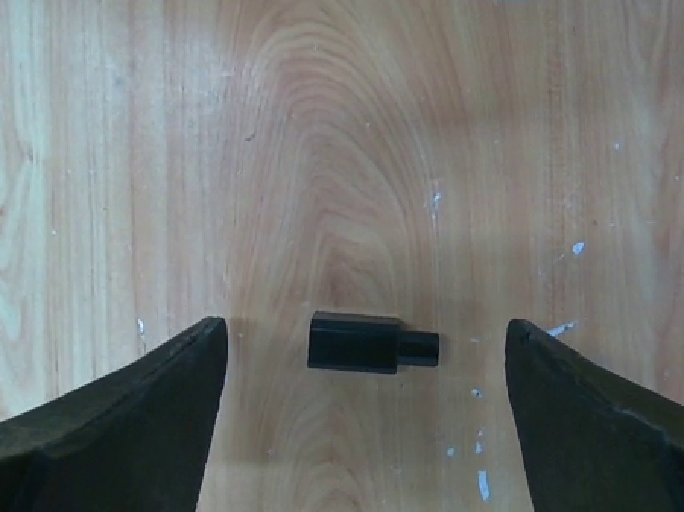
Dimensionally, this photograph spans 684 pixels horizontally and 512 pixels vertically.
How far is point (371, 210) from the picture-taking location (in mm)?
157

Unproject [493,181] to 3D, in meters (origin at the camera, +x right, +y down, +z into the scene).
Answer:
(0.040, -0.020, 0.154)

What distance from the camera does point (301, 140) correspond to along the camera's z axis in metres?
0.156

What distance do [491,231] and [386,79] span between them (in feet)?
0.159

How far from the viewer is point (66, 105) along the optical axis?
160 mm

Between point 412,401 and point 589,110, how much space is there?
0.298 feet

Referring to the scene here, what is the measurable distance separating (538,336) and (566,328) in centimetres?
3.3

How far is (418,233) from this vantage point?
157mm

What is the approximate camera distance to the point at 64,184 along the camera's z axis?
0.162 m

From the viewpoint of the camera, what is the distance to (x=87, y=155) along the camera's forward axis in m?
0.161

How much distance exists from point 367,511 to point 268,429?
36mm

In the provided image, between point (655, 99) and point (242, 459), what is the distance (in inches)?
5.81

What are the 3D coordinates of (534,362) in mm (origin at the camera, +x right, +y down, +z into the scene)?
(40, 22, 122)

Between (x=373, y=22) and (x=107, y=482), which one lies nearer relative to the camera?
(x=107, y=482)

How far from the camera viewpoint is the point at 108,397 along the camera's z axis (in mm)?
95

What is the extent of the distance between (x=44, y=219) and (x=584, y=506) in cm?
14.7

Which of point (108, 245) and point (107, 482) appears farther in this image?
point (108, 245)

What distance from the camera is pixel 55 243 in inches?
6.44

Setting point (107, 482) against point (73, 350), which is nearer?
point (107, 482)

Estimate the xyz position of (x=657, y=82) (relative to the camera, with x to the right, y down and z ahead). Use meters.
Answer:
(0.082, -0.045, 0.149)

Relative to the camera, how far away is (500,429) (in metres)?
0.160
